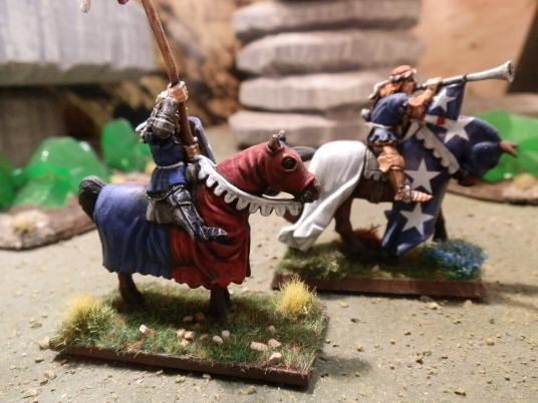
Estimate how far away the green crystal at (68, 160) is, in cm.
22.2
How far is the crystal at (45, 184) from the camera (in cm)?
20.0
